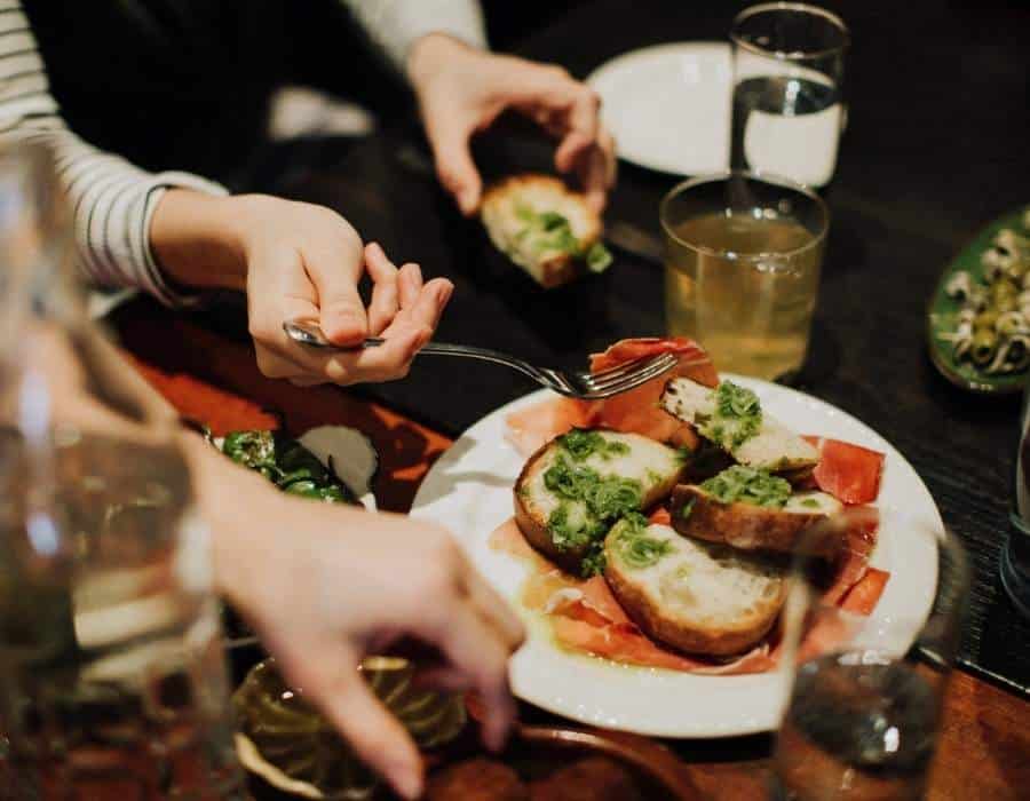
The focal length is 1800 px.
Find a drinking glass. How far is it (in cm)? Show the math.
Pixel: (744, 268)
Opposite edges: (730, 172), (762, 378)
Apparent size = sqrt((762 - 730)^2 + (378 - 172)^2) = 208 px
Real size: about 11.3 cm
Distance from the camera = focal length * real size / apparent size = 1800 * 11.3 / 208 = 97.8 cm
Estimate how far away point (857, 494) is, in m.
0.863
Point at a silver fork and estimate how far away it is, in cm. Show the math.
Pixel: (540, 375)
Opposite edges: (283, 327), (664, 372)
Apparent size = sqrt((664 - 283)^2 + (372 - 327)^2) = 384 px
Real size: about 19.1 cm
Distance from the camera = focal length * real size / apparent size = 1800 * 19.1 / 384 = 89.5 cm
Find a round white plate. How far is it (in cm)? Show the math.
Pixel: (668, 691)
Opposite edges: (412, 513), (934, 581)
Apparent size = sqrt((934 - 412)^2 + (581 - 513)^2) = 526 px
Real size: about 23.1 cm
Distance from the camera = focal length * real size / apparent size = 1800 * 23.1 / 526 = 79.0 cm
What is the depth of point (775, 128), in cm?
107.5
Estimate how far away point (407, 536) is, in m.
0.657
